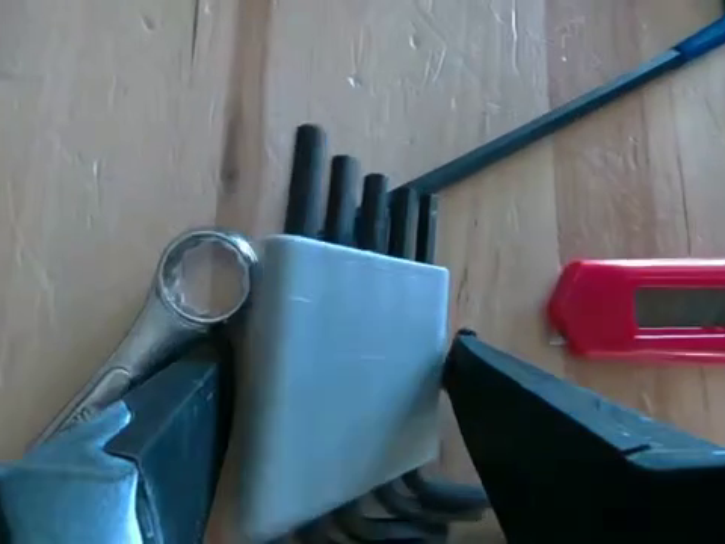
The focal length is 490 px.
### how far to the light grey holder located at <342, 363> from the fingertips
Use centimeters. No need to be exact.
Around 2 cm to the light grey holder located at <342, 363>.

